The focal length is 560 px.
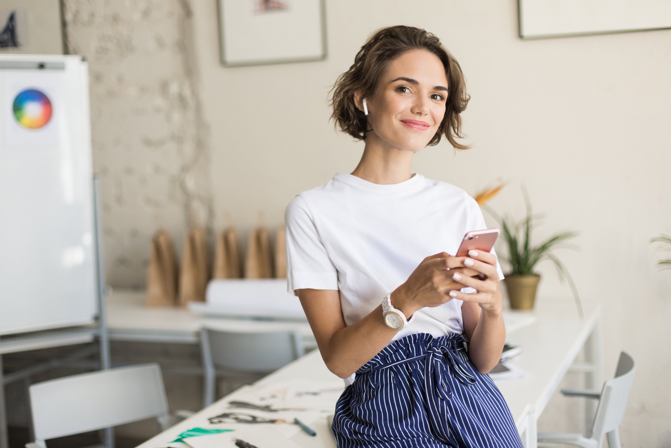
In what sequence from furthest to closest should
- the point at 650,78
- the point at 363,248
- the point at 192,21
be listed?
1. the point at 192,21
2. the point at 650,78
3. the point at 363,248

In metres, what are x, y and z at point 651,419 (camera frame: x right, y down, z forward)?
(1.23, 0.76, 2.18)

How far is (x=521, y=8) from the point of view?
2205 millimetres

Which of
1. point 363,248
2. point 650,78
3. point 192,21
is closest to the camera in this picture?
point 363,248

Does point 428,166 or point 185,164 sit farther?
point 185,164

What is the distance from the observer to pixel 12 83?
7.18ft

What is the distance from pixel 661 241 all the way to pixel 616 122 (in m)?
0.49

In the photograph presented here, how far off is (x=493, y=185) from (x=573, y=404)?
0.96 metres

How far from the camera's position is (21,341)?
7.00 ft

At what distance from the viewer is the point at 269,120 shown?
8.69 ft

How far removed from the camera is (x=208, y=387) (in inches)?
86.7

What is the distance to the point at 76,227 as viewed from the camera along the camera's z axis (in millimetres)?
2277

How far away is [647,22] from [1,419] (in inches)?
127

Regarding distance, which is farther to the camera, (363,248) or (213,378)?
(213,378)

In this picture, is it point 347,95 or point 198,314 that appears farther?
point 198,314

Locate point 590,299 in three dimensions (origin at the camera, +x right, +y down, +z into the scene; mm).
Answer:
(1018, 300, 2238)

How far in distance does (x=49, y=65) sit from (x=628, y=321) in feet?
8.22

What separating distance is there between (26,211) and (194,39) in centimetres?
114

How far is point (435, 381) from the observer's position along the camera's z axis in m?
0.97

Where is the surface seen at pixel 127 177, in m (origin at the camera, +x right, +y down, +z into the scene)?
(-1.10, -0.24, 2.97)

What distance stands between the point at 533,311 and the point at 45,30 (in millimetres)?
2836

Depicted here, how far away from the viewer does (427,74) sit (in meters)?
1.03

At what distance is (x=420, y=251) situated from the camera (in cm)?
101
